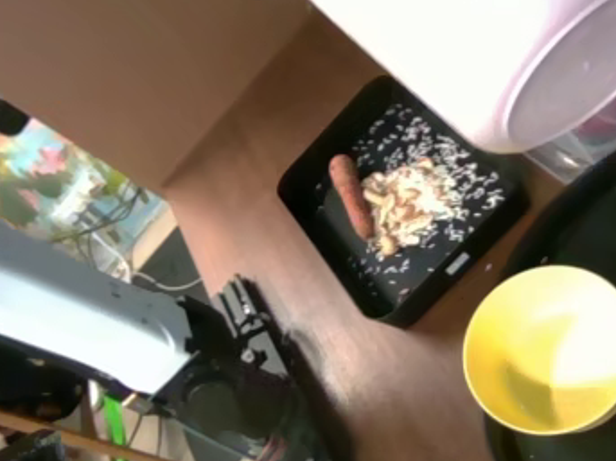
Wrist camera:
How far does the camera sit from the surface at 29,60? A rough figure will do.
83 cm
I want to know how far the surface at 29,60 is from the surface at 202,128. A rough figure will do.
26 cm
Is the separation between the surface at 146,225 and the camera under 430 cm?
yes
